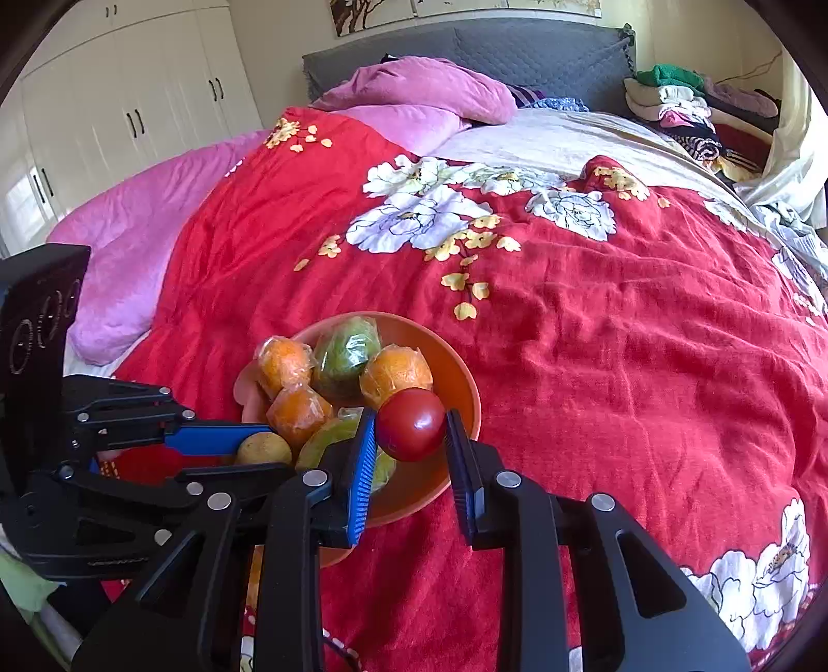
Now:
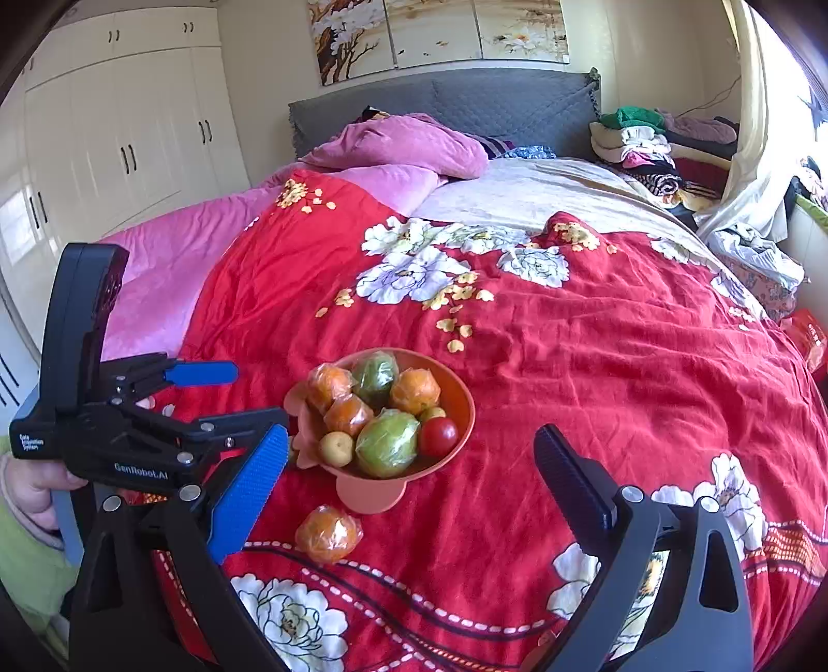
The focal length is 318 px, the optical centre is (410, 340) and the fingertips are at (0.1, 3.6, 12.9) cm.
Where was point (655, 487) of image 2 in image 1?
[719, 554]
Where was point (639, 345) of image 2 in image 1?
[711, 330]
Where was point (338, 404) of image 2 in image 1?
[283, 397]
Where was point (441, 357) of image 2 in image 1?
[444, 326]
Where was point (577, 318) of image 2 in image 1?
[631, 282]
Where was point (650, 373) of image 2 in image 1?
[725, 374]
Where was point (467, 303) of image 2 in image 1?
[484, 253]
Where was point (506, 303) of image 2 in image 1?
[537, 256]
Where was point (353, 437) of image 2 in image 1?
[294, 449]
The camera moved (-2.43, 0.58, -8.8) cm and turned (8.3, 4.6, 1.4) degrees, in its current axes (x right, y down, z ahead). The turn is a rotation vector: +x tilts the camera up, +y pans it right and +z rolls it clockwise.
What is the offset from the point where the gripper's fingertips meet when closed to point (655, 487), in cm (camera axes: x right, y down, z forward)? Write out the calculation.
In image 1: (719, 554)
Lens distortion: too large to triangulate
Depth ≈ 14.8 cm
Right of the camera ≈ 16.5 cm
Down from the camera ≈ 9.9 cm
From the fingertips = (right, down, depth) - fingertips = (16.5, 9.9, 14.8) - (0.1, 3.6, 12.9) = (16.4, 6.3, 1.9) cm
Between the fingers? no
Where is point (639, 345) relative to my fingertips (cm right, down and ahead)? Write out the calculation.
In image 1: (711, 330)
Lens distortion: too large to triangulate
Depth ≈ 25.3 cm
Right of the camera ≈ 22.6 cm
Down from the camera ≈ 0.5 cm
From the fingertips = (right, down, depth) - fingertips = (22.6, 0.5, 25.3) - (0.1, 3.6, 12.9) = (22.5, -3.1, 12.4) cm
Between the fingers? no
